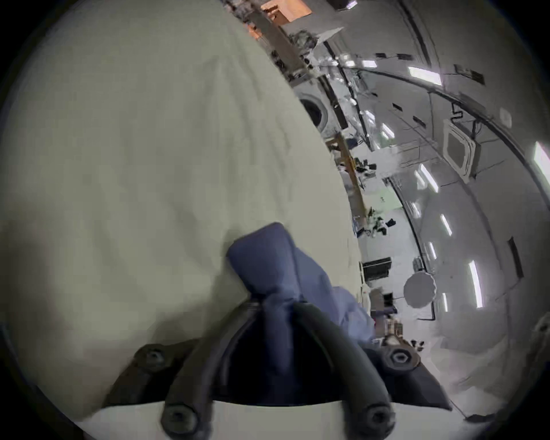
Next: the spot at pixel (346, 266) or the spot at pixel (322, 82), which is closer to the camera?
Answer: Depth-wise, of the spot at pixel (346, 266) and the spot at pixel (322, 82), the nearer is the spot at pixel (346, 266).
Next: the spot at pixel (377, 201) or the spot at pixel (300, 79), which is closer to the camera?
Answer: Depth-wise, of the spot at pixel (377, 201) and the spot at pixel (300, 79), the nearer is the spot at pixel (300, 79).
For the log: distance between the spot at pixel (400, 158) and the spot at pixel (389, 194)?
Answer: Going straight from the spot at pixel (400, 158) to the spot at pixel (389, 194) covers 2.3 meters.
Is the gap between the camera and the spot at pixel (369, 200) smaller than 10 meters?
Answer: Yes
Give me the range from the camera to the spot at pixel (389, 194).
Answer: Seen from the camera, the spot at pixel (389, 194) lies at a depth of 4.7 meters.
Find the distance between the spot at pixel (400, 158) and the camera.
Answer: Relative to the camera, the spot at pixel (400, 158) sits at a depth of 5.3 meters.
